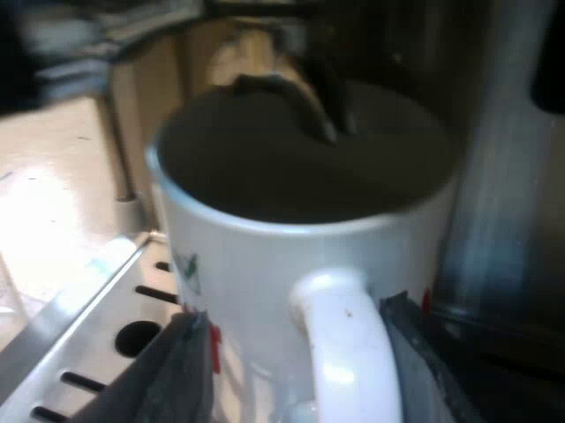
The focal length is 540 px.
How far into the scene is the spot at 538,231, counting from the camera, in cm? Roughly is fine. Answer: 19 centimeters
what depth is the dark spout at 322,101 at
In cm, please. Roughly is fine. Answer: 13 centimeters
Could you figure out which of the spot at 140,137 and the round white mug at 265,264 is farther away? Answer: the spot at 140,137
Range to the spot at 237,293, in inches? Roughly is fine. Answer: 5 inches
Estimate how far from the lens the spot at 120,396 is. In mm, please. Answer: 84 millimeters
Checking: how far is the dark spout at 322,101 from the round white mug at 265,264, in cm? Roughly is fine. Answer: 4 centimeters
